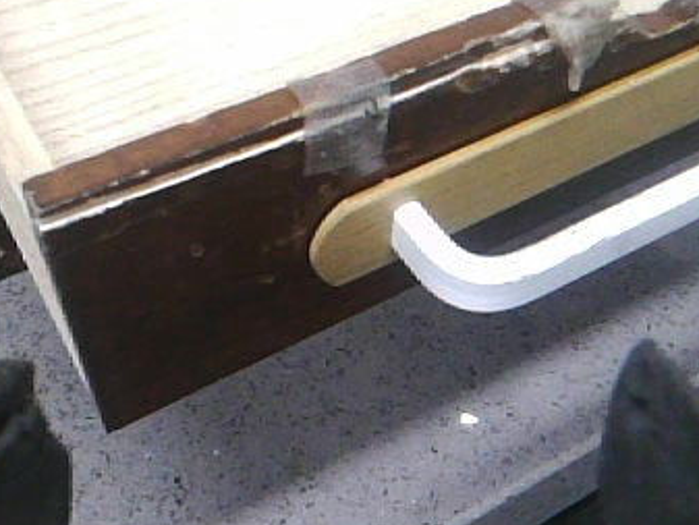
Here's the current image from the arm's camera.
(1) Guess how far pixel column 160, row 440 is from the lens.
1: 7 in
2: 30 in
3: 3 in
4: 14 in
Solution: 4
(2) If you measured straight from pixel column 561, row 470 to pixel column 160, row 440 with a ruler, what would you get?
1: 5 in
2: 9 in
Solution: 1
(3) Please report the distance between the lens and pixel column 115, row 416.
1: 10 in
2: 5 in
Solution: 1
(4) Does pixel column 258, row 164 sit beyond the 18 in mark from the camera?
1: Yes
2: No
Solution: 2
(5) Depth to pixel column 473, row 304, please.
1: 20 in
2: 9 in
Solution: 2
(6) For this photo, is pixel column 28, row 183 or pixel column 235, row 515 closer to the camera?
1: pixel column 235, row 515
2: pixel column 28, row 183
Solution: 2
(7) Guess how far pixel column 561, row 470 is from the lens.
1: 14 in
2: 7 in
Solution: 1
